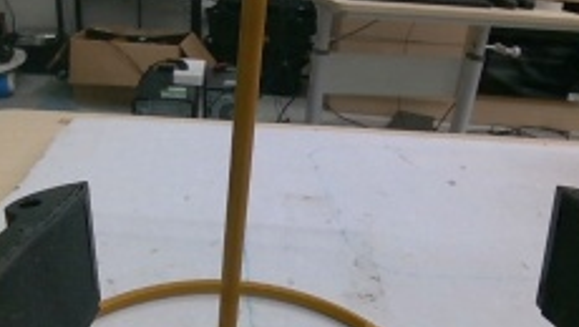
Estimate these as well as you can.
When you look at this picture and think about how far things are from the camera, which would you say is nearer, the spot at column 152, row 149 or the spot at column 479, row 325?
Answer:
The spot at column 479, row 325.
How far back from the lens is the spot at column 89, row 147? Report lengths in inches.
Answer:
16.4 inches.
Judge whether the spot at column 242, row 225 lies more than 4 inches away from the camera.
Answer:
Yes.
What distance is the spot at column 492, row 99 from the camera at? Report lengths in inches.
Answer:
108.1 inches.
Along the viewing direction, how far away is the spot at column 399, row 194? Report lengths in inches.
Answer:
15.2 inches.
